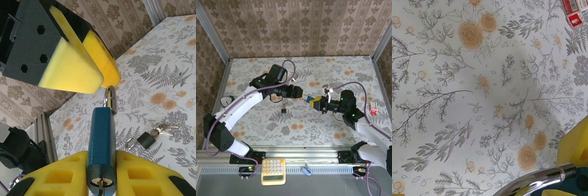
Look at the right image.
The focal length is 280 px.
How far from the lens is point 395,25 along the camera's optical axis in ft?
1.035

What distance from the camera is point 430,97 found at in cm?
33.5

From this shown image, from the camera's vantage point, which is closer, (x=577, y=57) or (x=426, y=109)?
(x=426, y=109)

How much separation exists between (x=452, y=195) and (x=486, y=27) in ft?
0.775

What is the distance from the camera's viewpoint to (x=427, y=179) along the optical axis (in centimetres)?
32.1

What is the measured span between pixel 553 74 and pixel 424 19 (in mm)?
251

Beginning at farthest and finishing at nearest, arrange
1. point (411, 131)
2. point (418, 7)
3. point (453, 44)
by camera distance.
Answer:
1. point (453, 44)
2. point (418, 7)
3. point (411, 131)

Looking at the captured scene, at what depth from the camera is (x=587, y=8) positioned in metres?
0.522

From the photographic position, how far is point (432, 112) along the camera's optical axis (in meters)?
0.335

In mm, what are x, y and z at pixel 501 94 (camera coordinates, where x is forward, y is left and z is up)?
(409, -15, 6)

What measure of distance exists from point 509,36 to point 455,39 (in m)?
0.101

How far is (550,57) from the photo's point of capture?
0.491m

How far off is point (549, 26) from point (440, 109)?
267 mm

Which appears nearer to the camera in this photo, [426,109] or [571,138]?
[571,138]

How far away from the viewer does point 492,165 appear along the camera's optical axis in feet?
1.264

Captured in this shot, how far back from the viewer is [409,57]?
323 mm

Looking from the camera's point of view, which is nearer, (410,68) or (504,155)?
(410,68)

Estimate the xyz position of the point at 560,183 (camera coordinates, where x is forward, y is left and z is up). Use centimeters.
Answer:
(11.5, -2.8, -3.5)

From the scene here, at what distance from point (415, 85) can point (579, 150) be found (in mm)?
230

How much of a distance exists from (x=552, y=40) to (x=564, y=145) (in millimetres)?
373

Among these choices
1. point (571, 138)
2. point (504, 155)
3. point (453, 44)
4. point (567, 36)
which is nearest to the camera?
point (571, 138)

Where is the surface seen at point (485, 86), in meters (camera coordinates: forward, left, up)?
(0.391, 0.007, 0.015)

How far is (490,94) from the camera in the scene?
0.396 metres
